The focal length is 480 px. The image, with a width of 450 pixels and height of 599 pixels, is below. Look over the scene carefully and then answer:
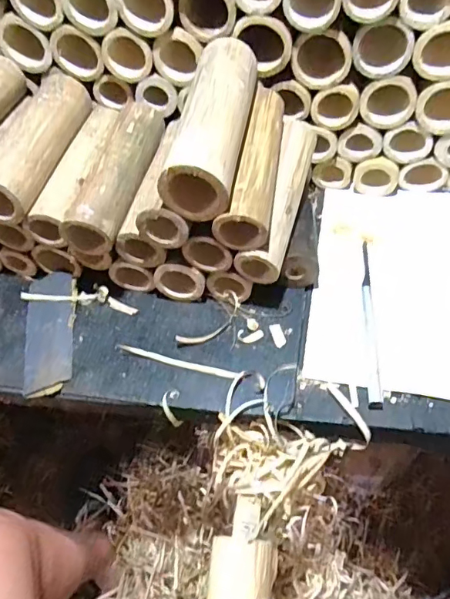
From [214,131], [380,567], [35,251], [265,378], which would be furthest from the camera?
[380,567]

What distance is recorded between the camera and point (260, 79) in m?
0.491

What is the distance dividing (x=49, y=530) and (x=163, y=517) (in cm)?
25.0

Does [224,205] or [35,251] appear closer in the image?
[224,205]

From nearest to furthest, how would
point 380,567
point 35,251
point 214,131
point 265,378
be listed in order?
1. point 214,131
2. point 265,378
3. point 35,251
4. point 380,567

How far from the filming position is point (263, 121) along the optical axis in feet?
1.524

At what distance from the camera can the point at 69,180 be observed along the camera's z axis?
490mm

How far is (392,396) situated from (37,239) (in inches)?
14.82

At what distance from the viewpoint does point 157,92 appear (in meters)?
0.532

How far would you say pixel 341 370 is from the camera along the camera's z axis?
449 millimetres

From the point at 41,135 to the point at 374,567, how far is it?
77.4 centimetres

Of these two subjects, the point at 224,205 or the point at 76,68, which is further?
the point at 76,68

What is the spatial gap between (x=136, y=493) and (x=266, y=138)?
0.677 meters

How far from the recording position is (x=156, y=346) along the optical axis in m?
0.478

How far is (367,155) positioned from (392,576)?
25.19 inches

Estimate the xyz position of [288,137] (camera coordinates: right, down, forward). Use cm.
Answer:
(6.6, -16.7, 49.6)

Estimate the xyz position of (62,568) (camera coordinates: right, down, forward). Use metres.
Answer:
(-0.196, 0.325, 0.580)

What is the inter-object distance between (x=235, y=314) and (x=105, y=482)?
0.601 m

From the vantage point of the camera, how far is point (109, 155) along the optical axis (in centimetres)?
47.6

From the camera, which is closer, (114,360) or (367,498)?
(114,360)

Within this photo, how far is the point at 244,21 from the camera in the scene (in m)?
0.453

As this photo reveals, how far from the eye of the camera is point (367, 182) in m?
0.576

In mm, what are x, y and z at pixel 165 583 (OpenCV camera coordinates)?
(-92, 437, 738)
